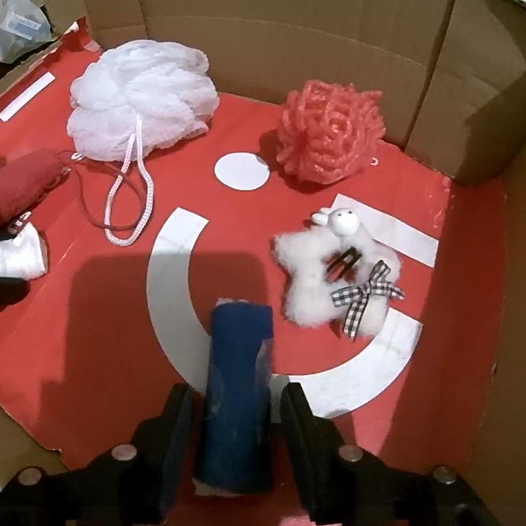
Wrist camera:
If a pointer landed on the blue roll when it was meant for the plush toy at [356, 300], which direction would correct it, left or right? Right
Would moving the blue roll leftward in the camera view bring it horizontally closer to the plush toy? No
